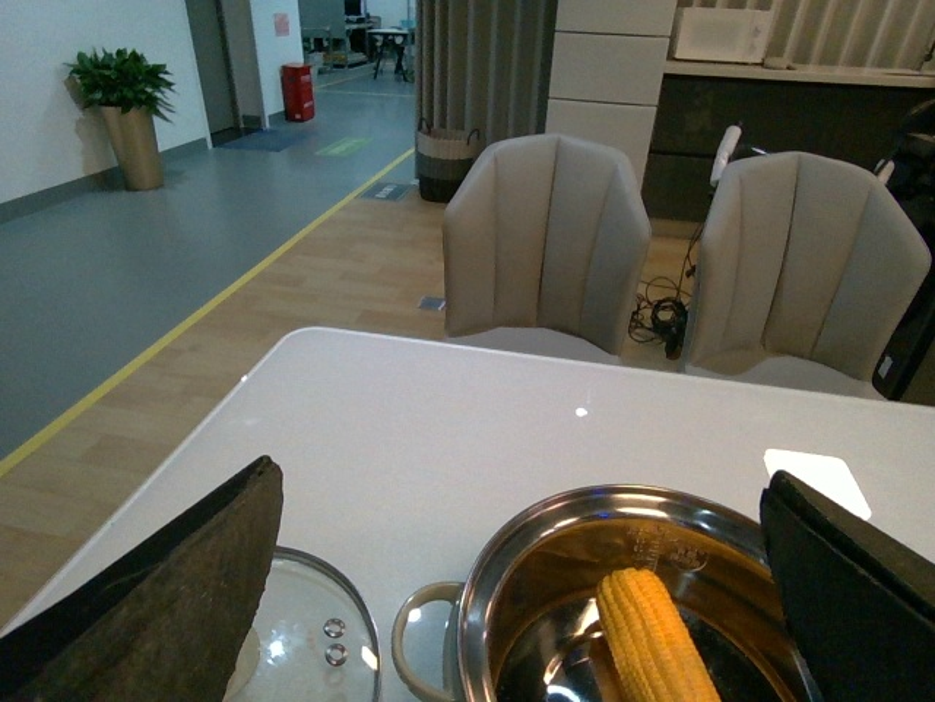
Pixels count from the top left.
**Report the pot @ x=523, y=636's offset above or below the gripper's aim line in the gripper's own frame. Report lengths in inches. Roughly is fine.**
Moving 11 inches down aligns it.

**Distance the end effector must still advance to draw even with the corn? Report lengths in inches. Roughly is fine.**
About 5 inches, forward only.

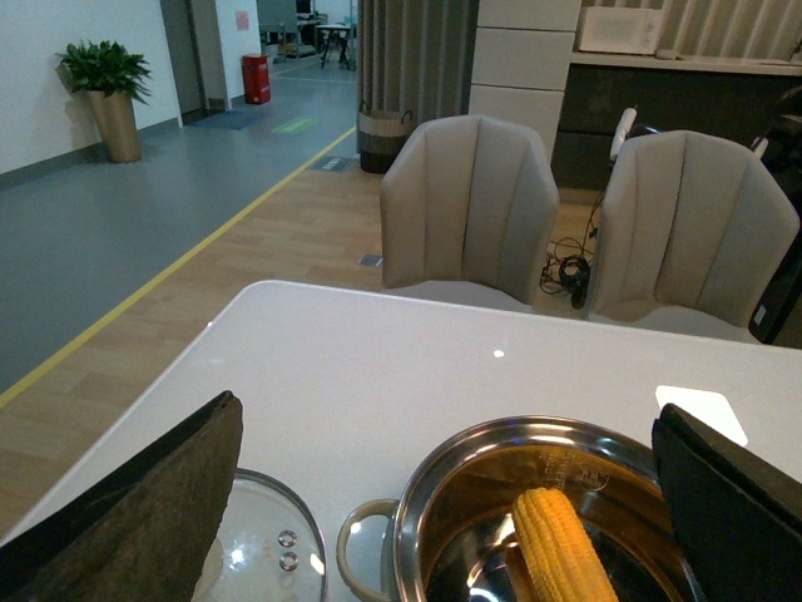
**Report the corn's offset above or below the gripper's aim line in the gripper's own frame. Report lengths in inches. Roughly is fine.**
Moving 10 inches down aligns it.

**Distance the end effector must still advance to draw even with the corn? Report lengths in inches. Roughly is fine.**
About 5 inches, forward only.

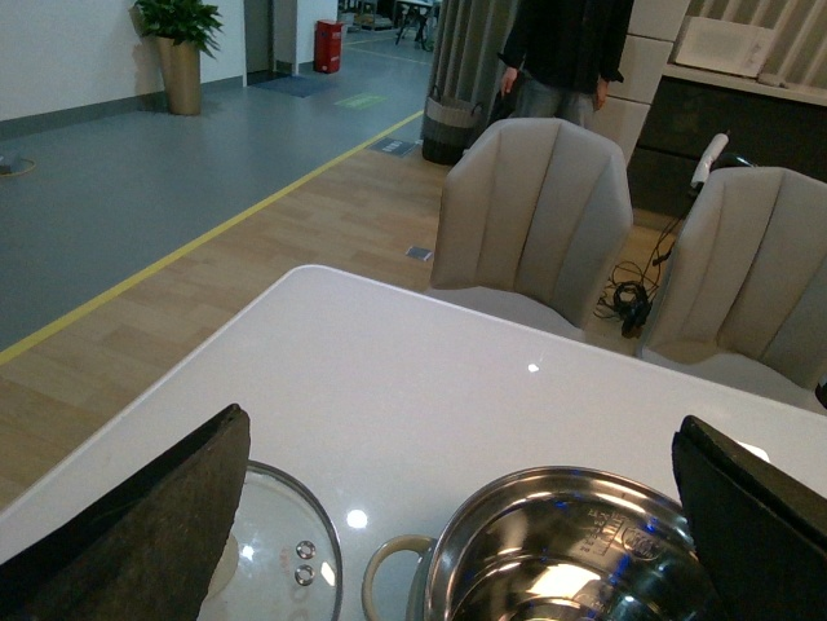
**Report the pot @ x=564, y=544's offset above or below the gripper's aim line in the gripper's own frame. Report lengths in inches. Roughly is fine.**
Moving 10 inches down aligns it.

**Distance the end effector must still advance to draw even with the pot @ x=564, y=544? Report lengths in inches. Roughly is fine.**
About 7 inches, forward only.

